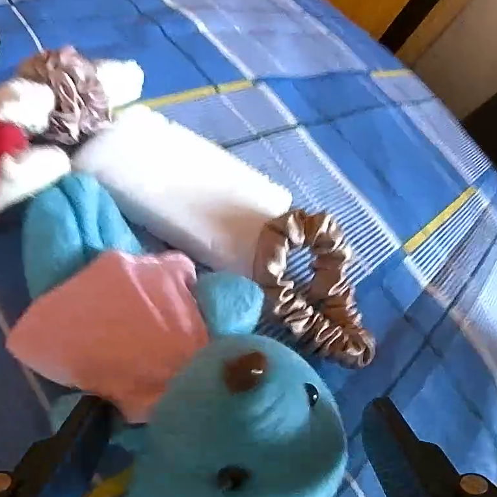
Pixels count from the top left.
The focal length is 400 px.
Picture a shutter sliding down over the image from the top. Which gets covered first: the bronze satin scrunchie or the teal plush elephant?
the bronze satin scrunchie
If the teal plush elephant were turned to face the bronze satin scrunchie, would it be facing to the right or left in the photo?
right
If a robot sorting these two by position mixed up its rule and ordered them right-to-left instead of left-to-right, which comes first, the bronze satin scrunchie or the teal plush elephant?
the bronze satin scrunchie
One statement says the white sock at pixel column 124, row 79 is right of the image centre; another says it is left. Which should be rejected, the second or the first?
the first
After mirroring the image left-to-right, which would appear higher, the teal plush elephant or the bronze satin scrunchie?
the bronze satin scrunchie
